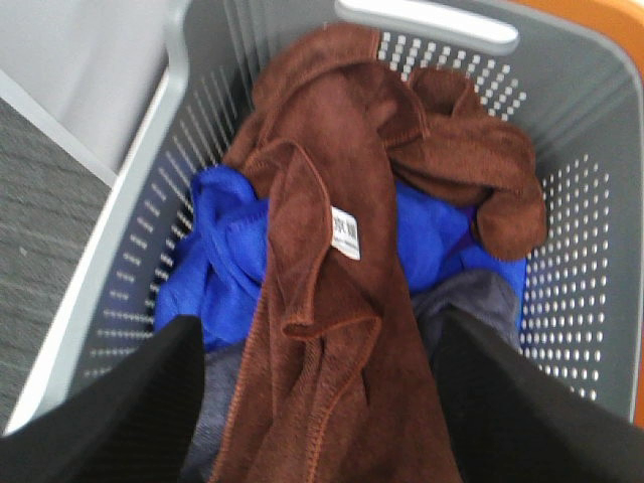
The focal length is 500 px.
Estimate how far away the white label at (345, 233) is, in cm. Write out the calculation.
Physical size ≈ 2.7 cm
Edge pixels: (345, 212), (345, 255)
Size in pixels = 255 - 212 = 43 px
Distance = focal length * physical size / size in pixels = 500 * 2.7 / 43 = 31.4 cm
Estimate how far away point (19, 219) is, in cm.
148.6
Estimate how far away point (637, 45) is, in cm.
26.6
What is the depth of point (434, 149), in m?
0.342
